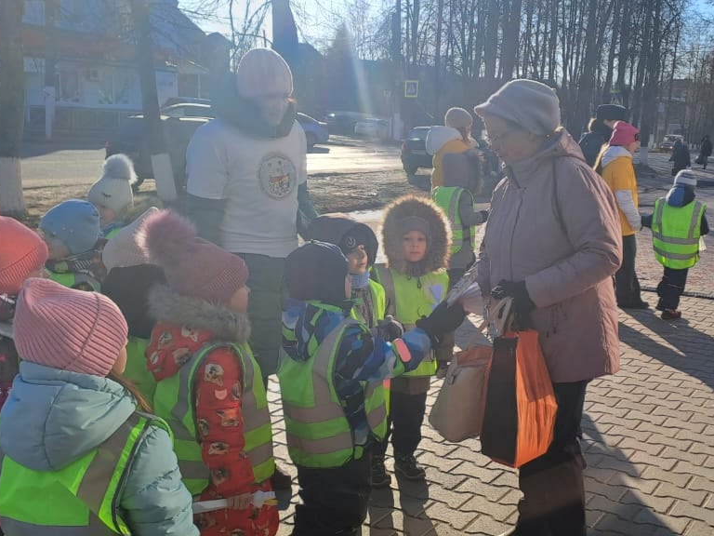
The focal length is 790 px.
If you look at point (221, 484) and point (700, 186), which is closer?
point (221, 484)

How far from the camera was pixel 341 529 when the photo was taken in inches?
119

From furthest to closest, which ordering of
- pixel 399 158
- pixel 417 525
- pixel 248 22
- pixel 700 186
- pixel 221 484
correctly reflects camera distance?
1. pixel 399 158
2. pixel 700 186
3. pixel 248 22
4. pixel 417 525
5. pixel 221 484

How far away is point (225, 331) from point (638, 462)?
2.72m

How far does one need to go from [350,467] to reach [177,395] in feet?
2.39

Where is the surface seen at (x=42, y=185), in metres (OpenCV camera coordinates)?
(-6.28, -1.64, 15.59)

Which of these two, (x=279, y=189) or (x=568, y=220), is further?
(x=279, y=189)

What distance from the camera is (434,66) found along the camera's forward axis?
132 feet

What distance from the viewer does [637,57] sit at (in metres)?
38.3

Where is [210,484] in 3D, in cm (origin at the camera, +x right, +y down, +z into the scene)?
(-50, 74, 270)

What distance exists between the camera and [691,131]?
7948cm

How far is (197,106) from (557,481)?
23.3 metres

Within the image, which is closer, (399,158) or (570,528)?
(570,528)

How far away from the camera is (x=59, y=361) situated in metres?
1.88

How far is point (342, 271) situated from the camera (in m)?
2.92

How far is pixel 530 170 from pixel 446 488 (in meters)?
1.79

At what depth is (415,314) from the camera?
4061 millimetres

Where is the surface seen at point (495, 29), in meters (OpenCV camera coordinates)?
(5.12, -8.80, 29.14)

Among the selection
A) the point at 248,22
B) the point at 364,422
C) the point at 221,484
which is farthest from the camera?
the point at 248,22

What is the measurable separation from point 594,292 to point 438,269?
1.26m

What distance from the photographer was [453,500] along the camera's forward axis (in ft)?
12.6

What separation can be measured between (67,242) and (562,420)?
2290 mm

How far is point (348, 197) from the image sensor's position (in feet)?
55.7
